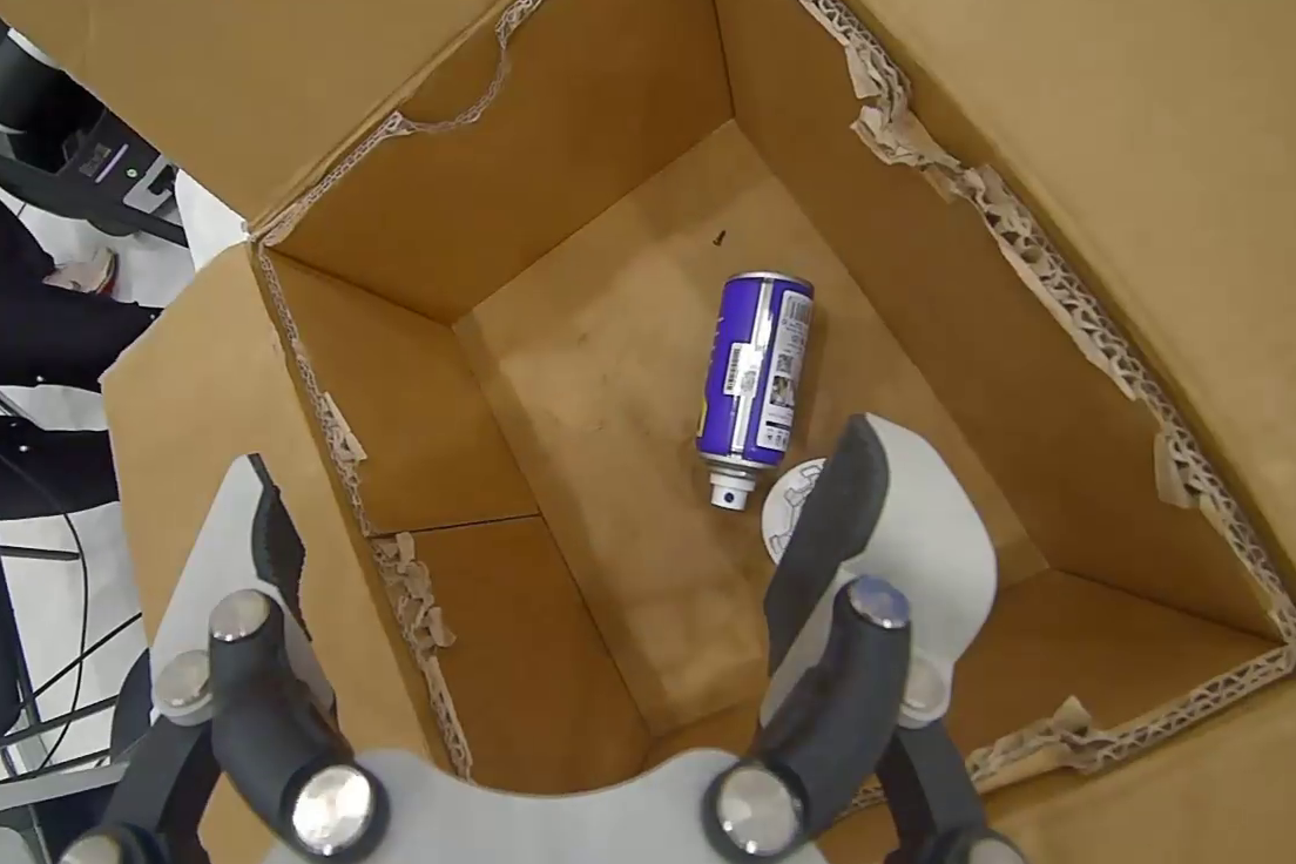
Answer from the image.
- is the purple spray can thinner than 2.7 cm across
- No
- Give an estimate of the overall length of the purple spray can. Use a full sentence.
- The longest measurement of the purple spray can is around 11.8 cm.
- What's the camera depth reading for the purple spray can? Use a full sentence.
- The scene depth at the purple spray can is 27.2 cm.
